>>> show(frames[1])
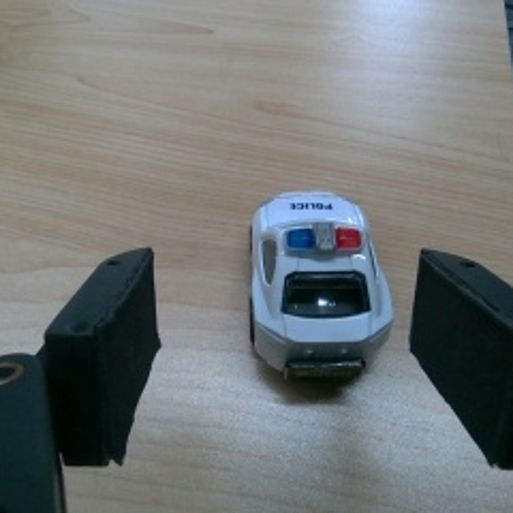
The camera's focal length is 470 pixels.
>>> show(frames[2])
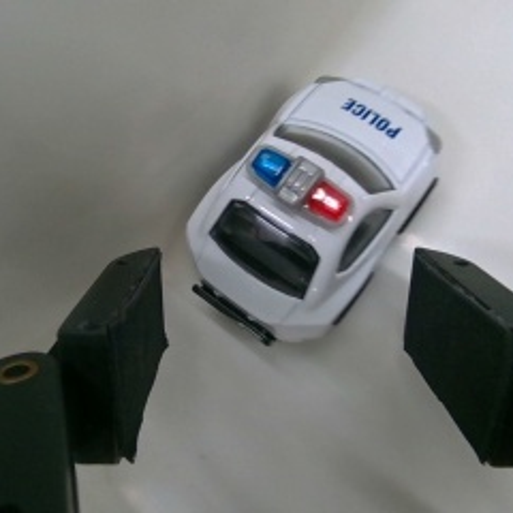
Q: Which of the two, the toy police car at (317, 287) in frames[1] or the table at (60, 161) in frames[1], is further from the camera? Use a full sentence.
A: In terms of distance to the camera, between the toy police car at (317, 287) in frames[1] and the table at (60, 161) in frames[1] the larger belongs to the table.
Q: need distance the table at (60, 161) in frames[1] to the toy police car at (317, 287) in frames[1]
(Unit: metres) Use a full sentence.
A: Measured in 3D, the distance from the table at (60, 161) in frames[1] to the toy police car at (317, 287) in frames[1] is 0.131m.
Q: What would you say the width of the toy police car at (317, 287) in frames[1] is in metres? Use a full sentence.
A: To grasp the toy police car at (317, 287) in frames[1], the gripper must open about 0.039m.
